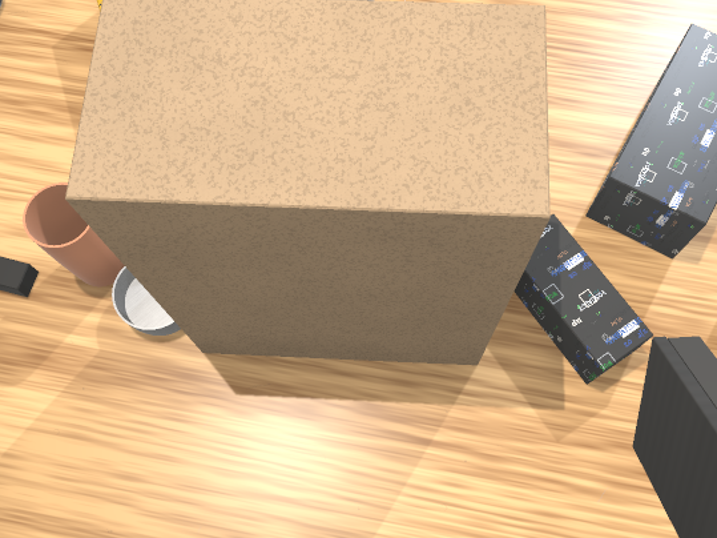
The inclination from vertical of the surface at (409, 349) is 0°.
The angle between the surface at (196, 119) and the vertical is 90°.
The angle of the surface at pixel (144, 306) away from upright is 90°.
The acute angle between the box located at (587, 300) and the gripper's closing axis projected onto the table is 59°.
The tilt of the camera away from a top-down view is 21°.
